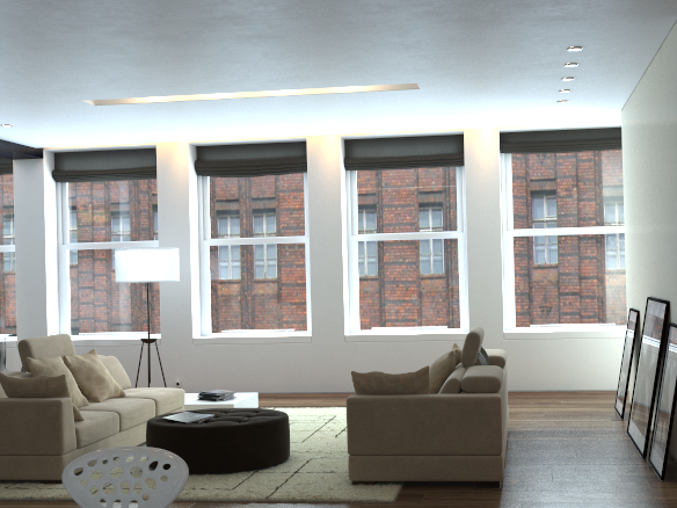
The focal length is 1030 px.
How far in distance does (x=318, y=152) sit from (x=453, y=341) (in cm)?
271

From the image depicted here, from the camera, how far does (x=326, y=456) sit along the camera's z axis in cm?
772

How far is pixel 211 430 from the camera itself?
7.17m

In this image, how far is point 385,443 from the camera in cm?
663

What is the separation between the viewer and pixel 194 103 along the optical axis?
9.55 m

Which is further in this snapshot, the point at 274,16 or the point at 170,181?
the point at 170,181

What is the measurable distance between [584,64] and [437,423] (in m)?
3.26

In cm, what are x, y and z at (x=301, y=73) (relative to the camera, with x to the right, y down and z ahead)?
(-29, -144, 822)

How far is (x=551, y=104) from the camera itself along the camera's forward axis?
395 inches

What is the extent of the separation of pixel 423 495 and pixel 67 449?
250 cm

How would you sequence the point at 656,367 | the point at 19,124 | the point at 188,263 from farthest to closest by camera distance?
the point at 188,263, the point at 19,124, the point at 656,367

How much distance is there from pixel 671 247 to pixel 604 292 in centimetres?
471

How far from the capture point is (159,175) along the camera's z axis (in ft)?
40.7

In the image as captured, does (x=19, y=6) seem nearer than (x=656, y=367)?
Yes

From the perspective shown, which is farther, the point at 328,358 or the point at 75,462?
the point at 328,358

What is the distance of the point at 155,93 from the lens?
29.4ft

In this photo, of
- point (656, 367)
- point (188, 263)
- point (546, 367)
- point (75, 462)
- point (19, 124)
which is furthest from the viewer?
point (188, 263)

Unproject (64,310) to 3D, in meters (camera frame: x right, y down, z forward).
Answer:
(-3.42, 0.70, 12.96)

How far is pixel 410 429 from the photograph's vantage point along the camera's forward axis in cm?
660

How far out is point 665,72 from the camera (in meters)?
7.23

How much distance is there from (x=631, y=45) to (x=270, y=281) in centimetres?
616

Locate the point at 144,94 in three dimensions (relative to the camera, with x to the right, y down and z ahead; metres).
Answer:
(-1.69, -1.39, 9.02)

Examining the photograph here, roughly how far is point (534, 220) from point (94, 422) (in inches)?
245
